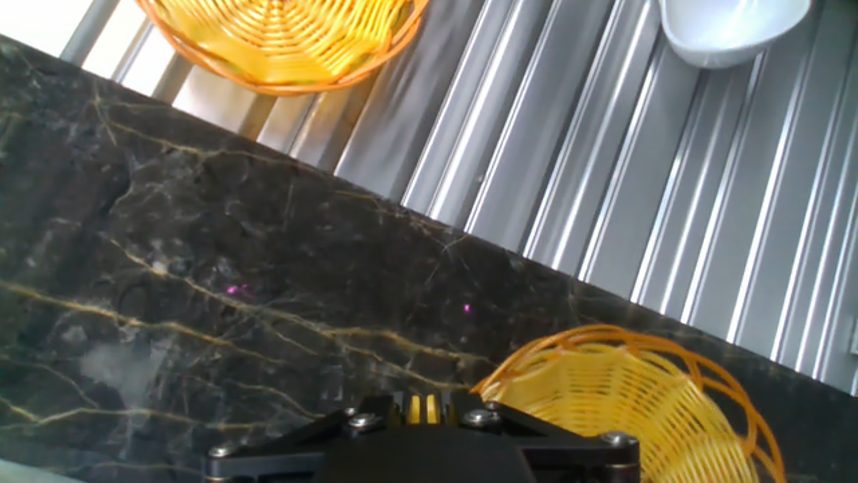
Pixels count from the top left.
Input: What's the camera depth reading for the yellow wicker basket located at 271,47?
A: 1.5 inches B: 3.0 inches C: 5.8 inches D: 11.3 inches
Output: D
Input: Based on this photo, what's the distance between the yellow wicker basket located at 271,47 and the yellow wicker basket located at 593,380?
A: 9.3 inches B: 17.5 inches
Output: A
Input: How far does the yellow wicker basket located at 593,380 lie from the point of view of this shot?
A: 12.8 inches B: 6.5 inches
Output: A
